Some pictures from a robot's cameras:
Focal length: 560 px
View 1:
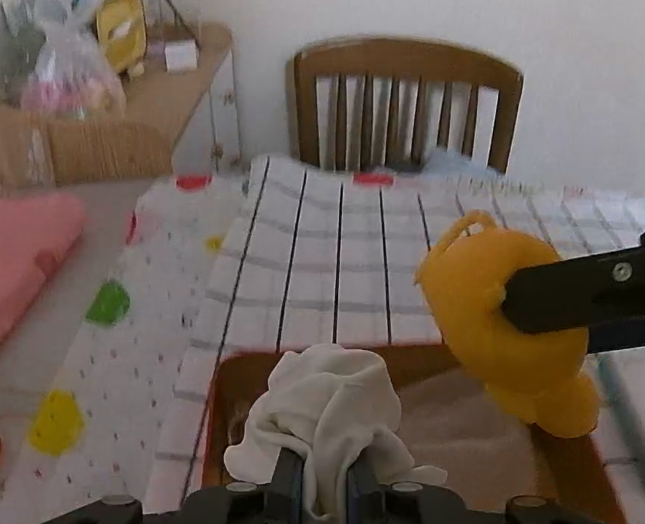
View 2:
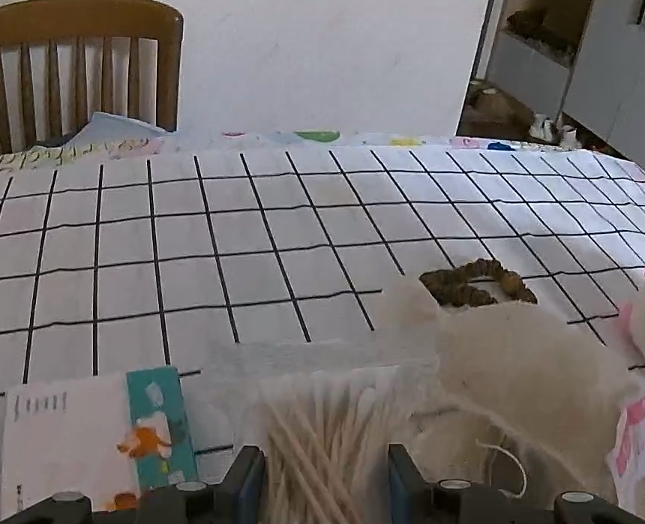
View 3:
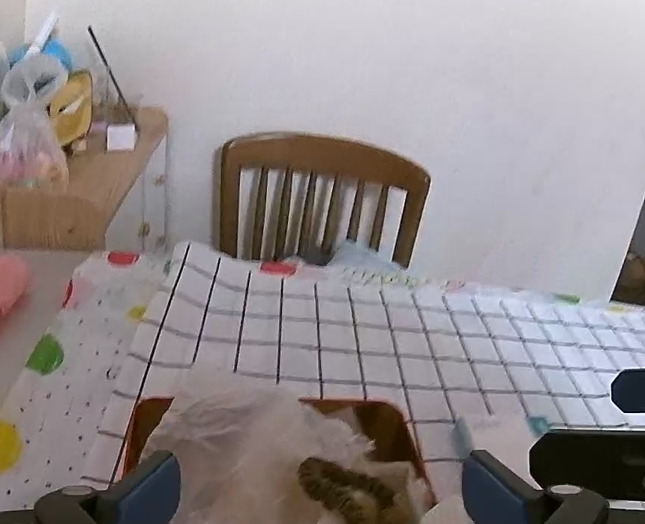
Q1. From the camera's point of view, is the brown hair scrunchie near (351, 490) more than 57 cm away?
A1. Nope.

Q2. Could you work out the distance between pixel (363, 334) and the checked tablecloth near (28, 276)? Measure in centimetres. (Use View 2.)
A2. 20.7

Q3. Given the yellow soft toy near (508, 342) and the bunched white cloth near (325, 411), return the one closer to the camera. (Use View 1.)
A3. bunched white cloth

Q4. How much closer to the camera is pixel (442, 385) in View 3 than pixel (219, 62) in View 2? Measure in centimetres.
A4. 58.2

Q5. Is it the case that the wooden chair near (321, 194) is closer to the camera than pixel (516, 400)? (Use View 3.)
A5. Nope.

